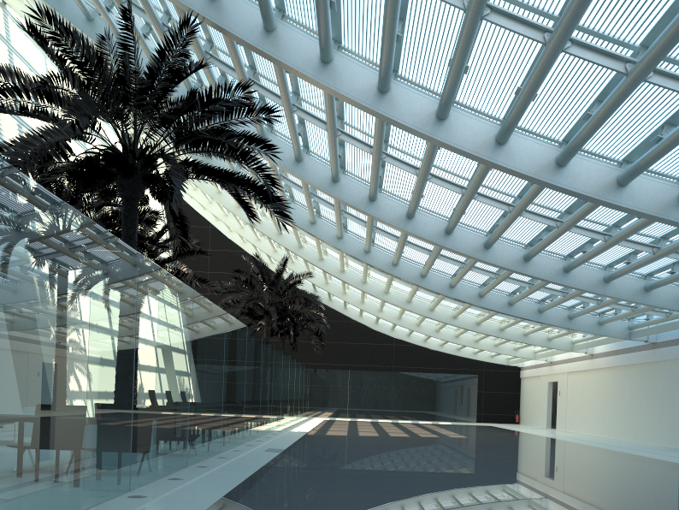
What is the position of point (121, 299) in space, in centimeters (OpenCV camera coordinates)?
(-225, 46, 783)

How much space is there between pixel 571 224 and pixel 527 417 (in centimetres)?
2756

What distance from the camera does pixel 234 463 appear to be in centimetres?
1191

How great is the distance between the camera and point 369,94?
1172 cm

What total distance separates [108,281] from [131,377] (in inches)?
49.7

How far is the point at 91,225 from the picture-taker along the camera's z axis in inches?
276

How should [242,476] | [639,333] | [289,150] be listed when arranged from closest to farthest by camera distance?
[242,476], [289,150], [639,333]

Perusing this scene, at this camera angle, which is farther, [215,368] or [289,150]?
[289,150]

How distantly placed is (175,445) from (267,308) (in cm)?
2006

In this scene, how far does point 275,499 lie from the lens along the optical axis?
316 inches

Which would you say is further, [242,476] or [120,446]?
[242,476]

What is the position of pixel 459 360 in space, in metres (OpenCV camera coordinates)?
(6.77, 5.88, 41.54)

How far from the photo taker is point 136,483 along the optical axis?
8.20 m

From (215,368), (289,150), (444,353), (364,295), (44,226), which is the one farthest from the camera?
(444,353)

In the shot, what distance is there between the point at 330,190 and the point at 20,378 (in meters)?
12.7

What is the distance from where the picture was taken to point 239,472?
10.6 m

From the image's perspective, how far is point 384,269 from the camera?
23563 millimetres

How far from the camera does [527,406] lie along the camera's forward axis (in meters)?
39.3

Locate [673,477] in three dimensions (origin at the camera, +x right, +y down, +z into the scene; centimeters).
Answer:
(581, 380, 1234)

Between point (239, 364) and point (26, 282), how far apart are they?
10244 mm

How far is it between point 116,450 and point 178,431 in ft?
8.90

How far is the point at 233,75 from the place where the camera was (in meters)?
15.2

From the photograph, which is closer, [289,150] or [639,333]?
[289,150]
